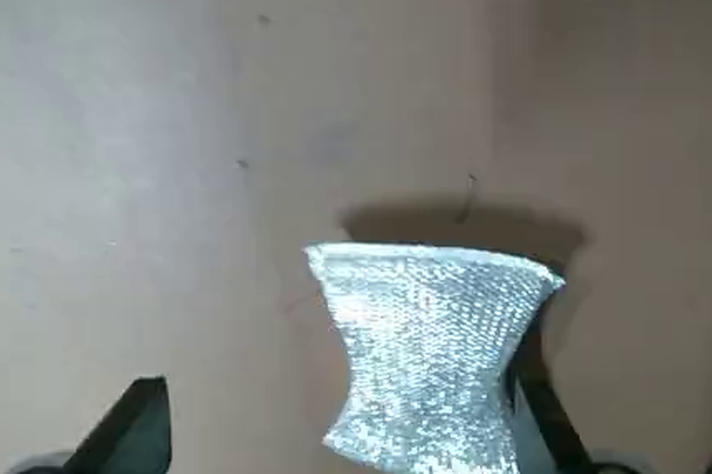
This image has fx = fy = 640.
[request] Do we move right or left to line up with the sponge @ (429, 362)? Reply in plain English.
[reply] Confirmed: right.
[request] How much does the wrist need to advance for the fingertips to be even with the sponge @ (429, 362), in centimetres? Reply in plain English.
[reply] Roughly 10.9 cm ahead of the tips.
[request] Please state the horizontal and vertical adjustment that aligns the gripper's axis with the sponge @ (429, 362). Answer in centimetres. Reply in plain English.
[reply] It's 2.8 cm right and 4.1 cm down in the gripper's frame.
